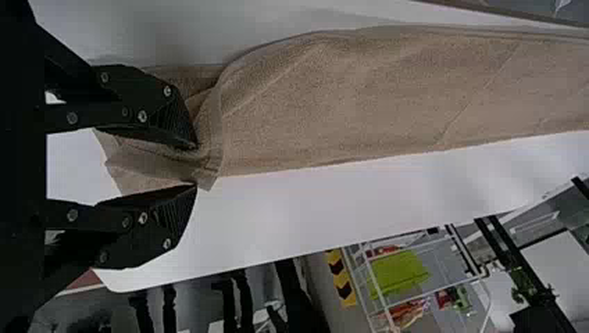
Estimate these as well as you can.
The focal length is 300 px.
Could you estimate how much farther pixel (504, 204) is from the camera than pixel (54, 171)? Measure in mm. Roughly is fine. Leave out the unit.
641

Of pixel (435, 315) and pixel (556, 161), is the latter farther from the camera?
nope

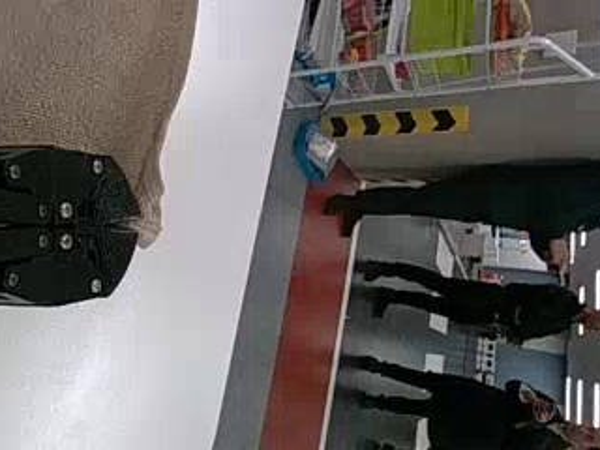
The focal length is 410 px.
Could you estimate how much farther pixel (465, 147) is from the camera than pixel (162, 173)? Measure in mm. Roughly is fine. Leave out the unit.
2050

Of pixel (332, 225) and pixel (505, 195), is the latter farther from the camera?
nope

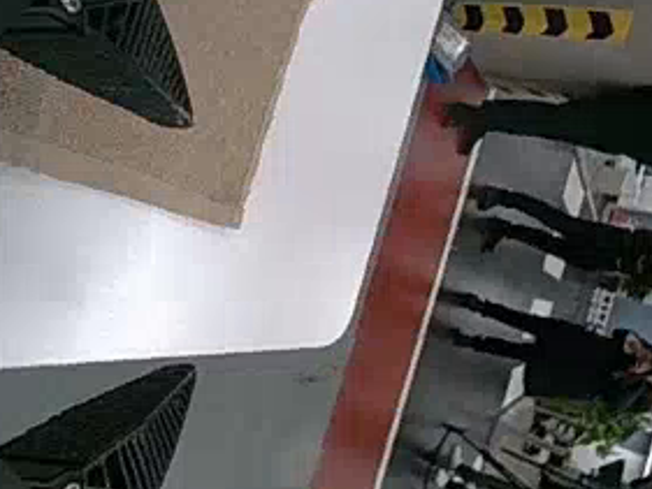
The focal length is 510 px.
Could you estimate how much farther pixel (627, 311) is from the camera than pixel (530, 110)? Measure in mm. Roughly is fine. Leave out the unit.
8119

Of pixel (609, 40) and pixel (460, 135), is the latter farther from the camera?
yep

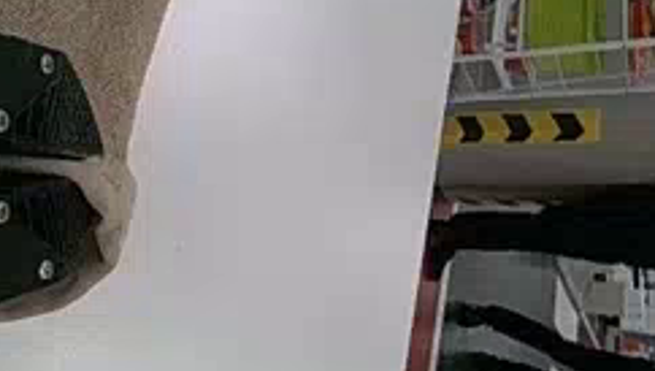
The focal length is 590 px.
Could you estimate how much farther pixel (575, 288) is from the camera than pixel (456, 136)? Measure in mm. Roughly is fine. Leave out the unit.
4662

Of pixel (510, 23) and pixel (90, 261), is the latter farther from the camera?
nope

